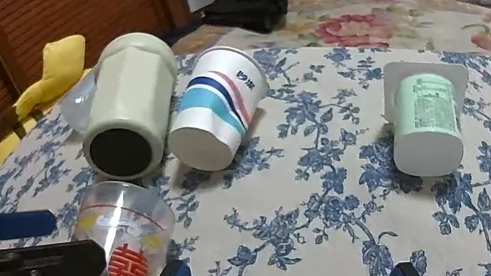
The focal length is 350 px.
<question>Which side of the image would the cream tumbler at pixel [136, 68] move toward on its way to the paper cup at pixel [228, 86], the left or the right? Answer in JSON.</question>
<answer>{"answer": "right"}</answer>
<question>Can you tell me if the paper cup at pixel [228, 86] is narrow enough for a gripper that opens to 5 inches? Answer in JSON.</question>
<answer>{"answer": true}</answer>
